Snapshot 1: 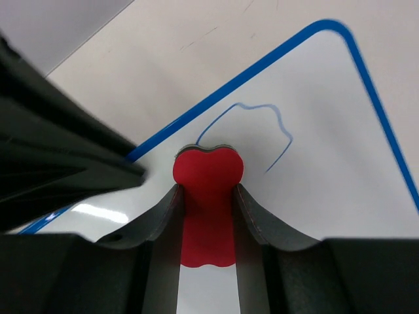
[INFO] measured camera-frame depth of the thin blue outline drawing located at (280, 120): 160 mm
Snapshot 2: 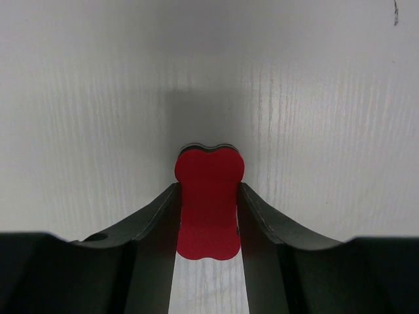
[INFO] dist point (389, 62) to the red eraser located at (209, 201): 127 mm
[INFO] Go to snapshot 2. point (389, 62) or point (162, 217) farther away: Point (389, 62)
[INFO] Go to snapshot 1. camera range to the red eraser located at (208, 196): 144 mm
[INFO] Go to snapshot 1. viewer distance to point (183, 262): 151 mm
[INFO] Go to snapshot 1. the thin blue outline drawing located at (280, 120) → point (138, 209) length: 106 mm
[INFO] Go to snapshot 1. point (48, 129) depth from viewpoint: 99 mm
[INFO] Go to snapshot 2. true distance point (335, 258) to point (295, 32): 132 mm
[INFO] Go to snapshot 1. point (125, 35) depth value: 391 mm
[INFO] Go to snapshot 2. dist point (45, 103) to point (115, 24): 63 mm
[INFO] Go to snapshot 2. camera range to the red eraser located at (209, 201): 143 mm
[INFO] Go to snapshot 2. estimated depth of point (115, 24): 138 mm
